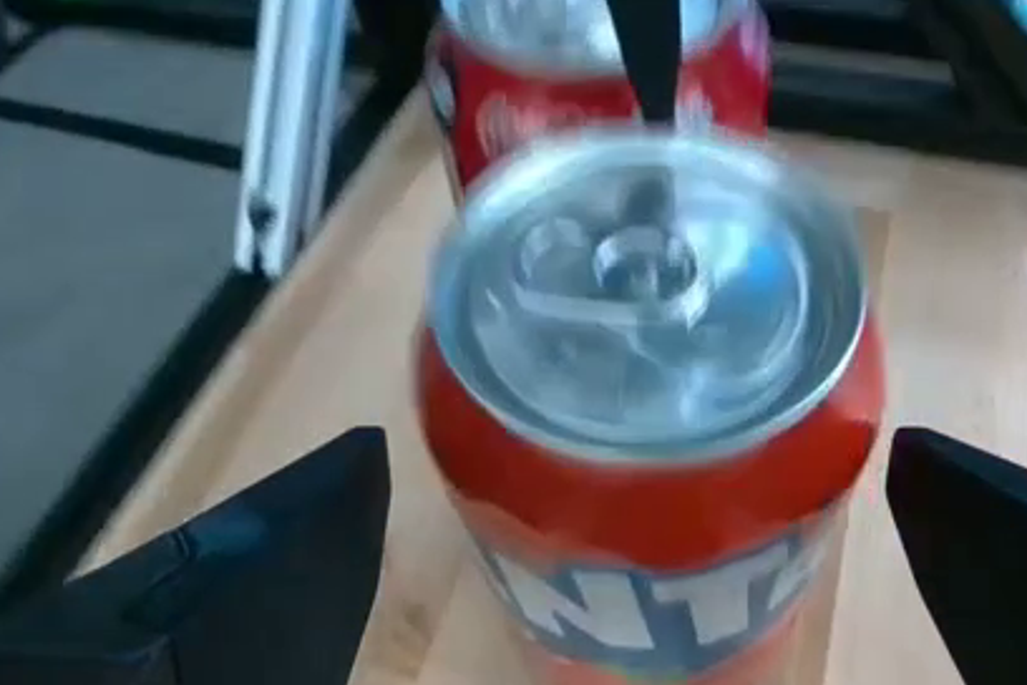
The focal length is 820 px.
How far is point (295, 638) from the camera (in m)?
0.078
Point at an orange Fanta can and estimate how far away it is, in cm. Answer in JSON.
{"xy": [650, 389], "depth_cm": 9.1}
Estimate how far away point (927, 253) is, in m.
0.261
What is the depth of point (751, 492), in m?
0.093
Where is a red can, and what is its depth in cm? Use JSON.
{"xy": [587, 23], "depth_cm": 13.5}
